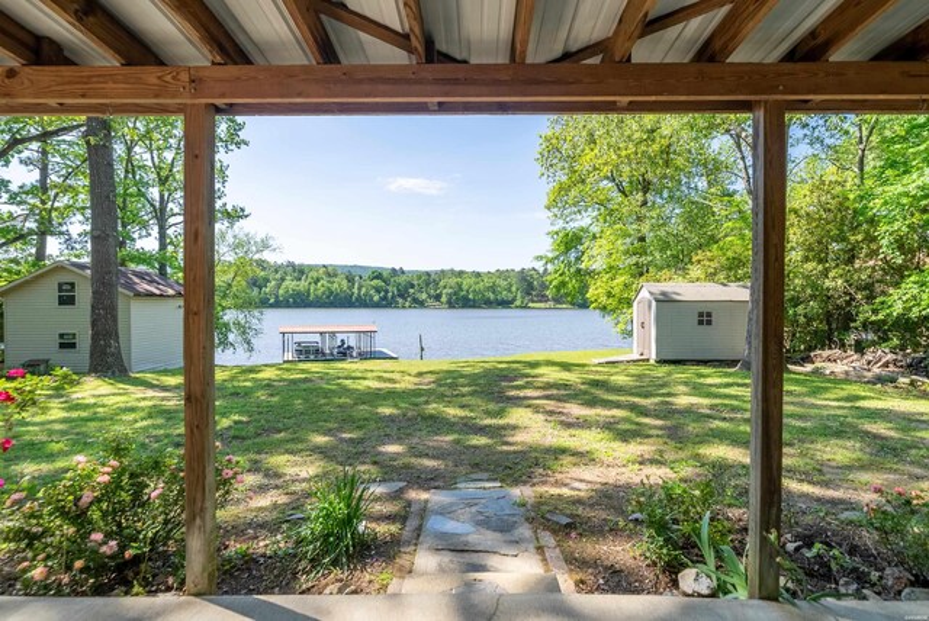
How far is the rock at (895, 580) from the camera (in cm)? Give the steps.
Edge pixels: (897, 567), (897, 597)
Actual span ≈ 16.9 cm
Apparent span = 597 − 567 = 30 px
Focal length ≈ 450 px
Depth = focal length × actual span / apparent span = 450 × 16.9 / 30 = 253.5 cm
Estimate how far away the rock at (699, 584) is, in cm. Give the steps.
Edge pixels: (677, 583), (716, 583)
Actual span ≈ 20.7 cm
Apparent span = 716 − 677 = 39 px
Depth = focal length × actual span / apparent span = 450 × 20.7 / 39 = 238.8 cm
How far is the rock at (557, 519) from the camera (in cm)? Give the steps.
Edge pixels: (544, 515), (574, 523)
Actual span ≈ 23.6 cm
Apparent span = √((574 − 544)² + (523 − 515)²) = 31 px
Depth = focal length × actual span / apparent span = 450 × 23.6 / 31 = 342.6 cm
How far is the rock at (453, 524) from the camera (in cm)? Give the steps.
Edge pixels: (428, 519), (474, 532)
Actual span ≈ 34.1 cm
Apparent span = √((474 − 428)² + (532 − 519)²) = 48 px
Depth = focal length × actual span / apparent span = 450 × 34.1 / 48 = 319.7 cm
